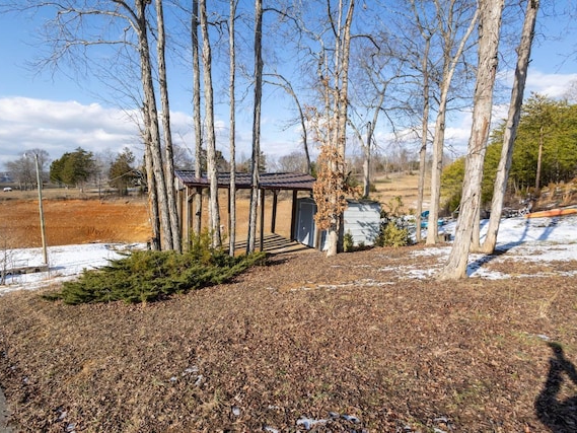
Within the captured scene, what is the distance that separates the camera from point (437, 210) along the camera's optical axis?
30.2 feet

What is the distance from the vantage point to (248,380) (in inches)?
102

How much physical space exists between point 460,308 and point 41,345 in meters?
5.11

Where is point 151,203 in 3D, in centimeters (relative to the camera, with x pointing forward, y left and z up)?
(847, 385, 37)

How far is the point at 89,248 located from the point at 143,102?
27.8ft

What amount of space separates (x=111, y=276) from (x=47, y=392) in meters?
3.07

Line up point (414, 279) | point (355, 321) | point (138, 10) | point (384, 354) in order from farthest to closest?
point (138, 10) → point (414, 279) → point (355, 321) → point (384, 354)

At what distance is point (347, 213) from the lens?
1003cm

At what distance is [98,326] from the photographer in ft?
13.5

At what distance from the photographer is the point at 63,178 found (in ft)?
116

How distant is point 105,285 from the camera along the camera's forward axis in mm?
5138

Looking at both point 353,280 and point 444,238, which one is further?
point 444,238

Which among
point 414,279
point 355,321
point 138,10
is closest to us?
point 355,321

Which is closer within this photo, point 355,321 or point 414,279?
point 355,321

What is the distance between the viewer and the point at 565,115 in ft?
57.8

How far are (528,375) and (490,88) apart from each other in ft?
12.3

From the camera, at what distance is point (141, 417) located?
2251 millimetres

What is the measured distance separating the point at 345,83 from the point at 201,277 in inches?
230

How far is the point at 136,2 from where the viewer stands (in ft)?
21.0

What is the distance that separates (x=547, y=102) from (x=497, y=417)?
2109cm

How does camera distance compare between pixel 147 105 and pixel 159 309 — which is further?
pixel 147 105

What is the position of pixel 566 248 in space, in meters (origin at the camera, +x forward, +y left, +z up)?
(7.05, -6.14, -0.72)

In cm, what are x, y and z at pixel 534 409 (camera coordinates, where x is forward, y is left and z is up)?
(211, -164, -129)
